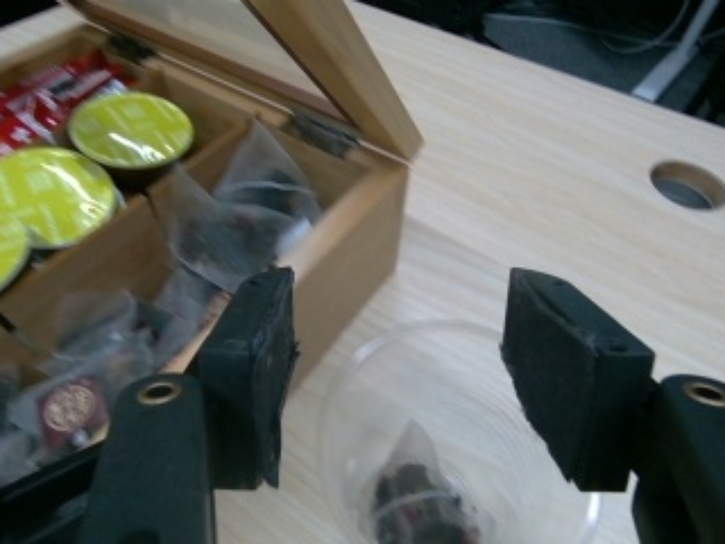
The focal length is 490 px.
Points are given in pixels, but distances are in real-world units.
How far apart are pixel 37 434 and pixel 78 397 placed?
15mm

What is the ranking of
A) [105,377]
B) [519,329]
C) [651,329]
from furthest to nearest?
[651,329] → [105,377] → [519,329]

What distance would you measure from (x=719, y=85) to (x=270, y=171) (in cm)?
99.4

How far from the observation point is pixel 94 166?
22.3 centimetres

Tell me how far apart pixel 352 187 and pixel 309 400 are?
0.101 meters

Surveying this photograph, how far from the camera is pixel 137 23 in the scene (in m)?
0.256

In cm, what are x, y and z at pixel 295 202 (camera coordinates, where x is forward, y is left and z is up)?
(22.2, 3.0, 3.1)

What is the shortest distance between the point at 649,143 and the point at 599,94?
2.62 inches

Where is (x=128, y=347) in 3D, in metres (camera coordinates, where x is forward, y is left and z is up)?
(0.185, 0.089, -0.029)

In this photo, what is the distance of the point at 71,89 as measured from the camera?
0.247 metres

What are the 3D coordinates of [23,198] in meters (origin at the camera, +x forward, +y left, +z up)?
(0.204, 0.142, 0.031)

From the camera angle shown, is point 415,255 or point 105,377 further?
point 415,255

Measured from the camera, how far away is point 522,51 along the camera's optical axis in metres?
1.700

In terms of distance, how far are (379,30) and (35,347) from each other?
393mm

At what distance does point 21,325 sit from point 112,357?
35 millimetres

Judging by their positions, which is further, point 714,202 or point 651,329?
point 714,202

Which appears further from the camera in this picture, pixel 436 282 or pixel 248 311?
pixel 436 282

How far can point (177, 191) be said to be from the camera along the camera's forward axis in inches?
7.75

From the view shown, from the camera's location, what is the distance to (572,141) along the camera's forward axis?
14.14 inches

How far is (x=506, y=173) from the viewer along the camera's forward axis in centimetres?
33.4

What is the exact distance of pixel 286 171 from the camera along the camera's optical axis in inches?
8.67

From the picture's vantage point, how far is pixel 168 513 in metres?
0.047

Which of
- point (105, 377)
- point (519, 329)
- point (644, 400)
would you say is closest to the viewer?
point (644, 400)
